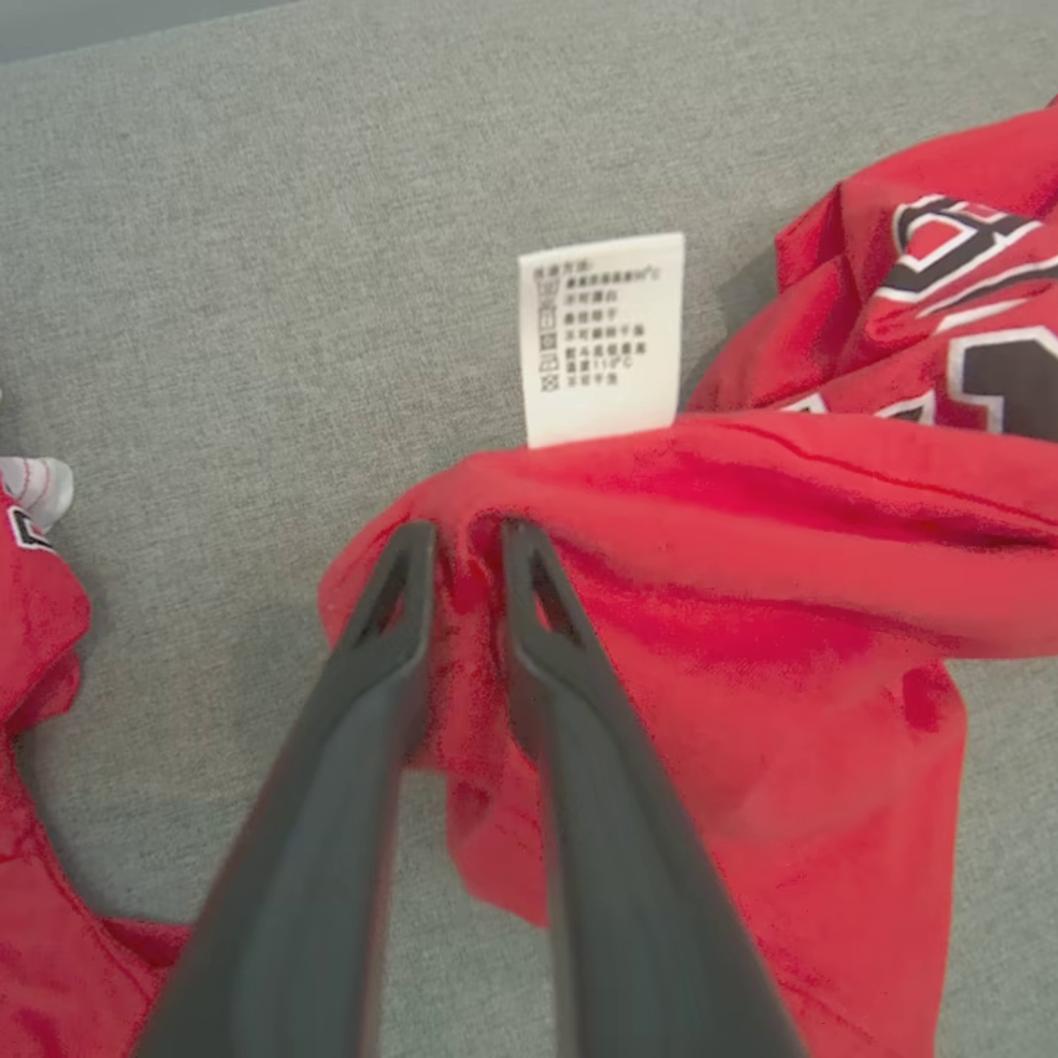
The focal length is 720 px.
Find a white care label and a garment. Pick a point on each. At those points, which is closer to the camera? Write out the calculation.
White care label: pixel (598, 291), depth ≈ 11.3 cm
Garment: pixel (1023, 340), depth ≈ 15.4 cm
Comparison: 11.3 < 15.4
Closer: white care label
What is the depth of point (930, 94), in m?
0.259
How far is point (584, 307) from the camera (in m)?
0.115
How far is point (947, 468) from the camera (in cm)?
14.2
